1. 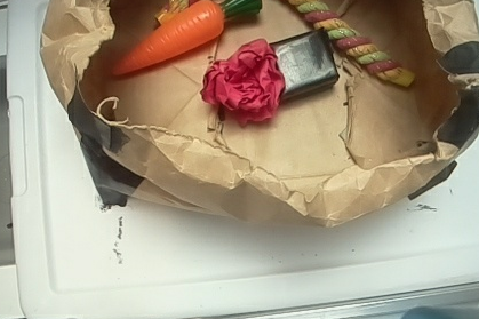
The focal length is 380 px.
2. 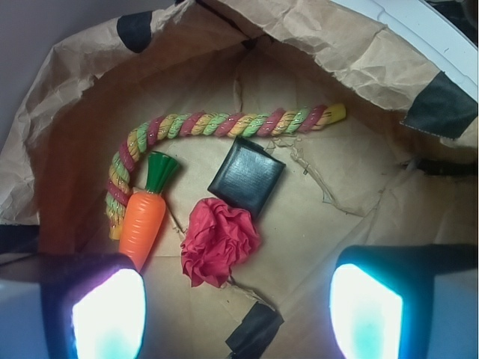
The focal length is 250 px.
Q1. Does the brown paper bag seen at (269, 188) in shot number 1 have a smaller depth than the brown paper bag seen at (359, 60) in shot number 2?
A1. No.

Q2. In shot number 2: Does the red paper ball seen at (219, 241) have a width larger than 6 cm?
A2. No.

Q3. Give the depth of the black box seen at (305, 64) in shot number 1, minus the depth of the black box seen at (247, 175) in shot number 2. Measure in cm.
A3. 10.2

